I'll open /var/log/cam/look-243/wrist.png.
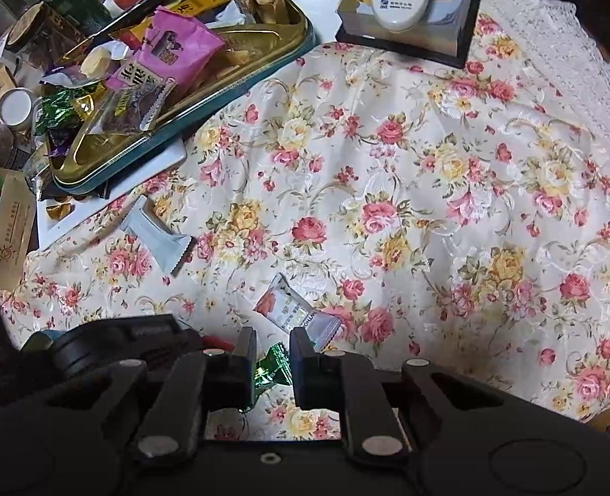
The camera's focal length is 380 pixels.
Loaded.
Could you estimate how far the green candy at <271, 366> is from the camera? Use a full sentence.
The distance between the camera and the green candy at <271, 366> comes out to 0.282 m.
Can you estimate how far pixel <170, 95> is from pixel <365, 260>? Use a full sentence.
Pixel <365, 260> and pixel <170, 95> sit about 0.221 m from each other.
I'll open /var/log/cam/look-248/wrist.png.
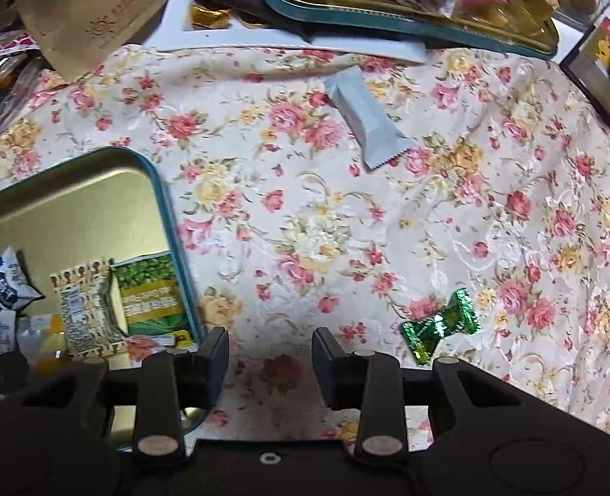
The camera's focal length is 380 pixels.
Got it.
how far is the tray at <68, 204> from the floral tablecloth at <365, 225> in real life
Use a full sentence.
distance from the floral tablecloth at <365, 225> to the tray at <68, 204> is roughly 0.229 m
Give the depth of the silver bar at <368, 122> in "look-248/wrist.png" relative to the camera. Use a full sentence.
The camera is separated from the silver bar at <368, 122> in "look-248/wrist.png" by 0.260 m.
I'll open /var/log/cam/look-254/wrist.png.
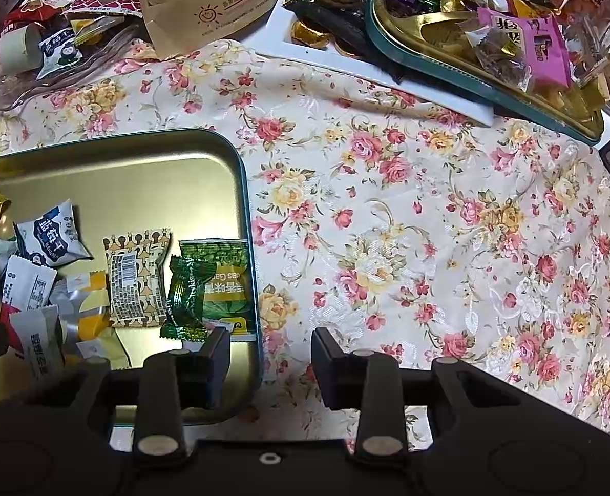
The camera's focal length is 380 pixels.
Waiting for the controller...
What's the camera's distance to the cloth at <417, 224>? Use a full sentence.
Seen from the camera, the cloth at <417, 224> lies at a depth of 0.295 m.
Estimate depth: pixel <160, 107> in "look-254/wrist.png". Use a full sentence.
Looking through the camera, pixel <160, 107> in "look-254/wrist.png" is about 0.285 m away.
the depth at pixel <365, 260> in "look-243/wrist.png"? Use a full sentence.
The camera sees pixel <365, 260> in "look-243/wrist.png" at a depth of 0.284 m.
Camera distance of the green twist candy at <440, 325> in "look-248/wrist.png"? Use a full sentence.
Measured from the camera, the green twist candy at <440, 325> in "look-248/wrist.png" is 0.245 m away.
